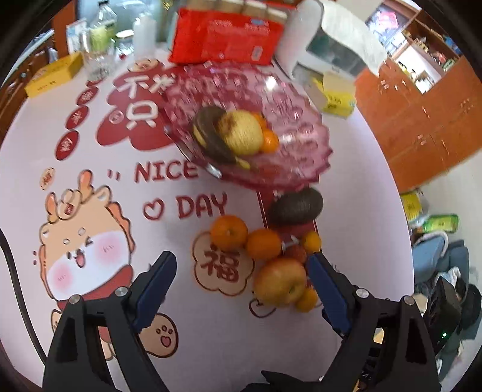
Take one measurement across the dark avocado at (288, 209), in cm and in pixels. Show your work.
True size: about 8.3 cm
Endpoints: (267, 215), (323, 201)
Apparent size = sqrt((323 - 267)^2 + (215 - 201)^2) = 58 px
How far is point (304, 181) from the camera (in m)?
0.223
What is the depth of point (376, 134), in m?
1.434
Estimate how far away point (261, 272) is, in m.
0.204
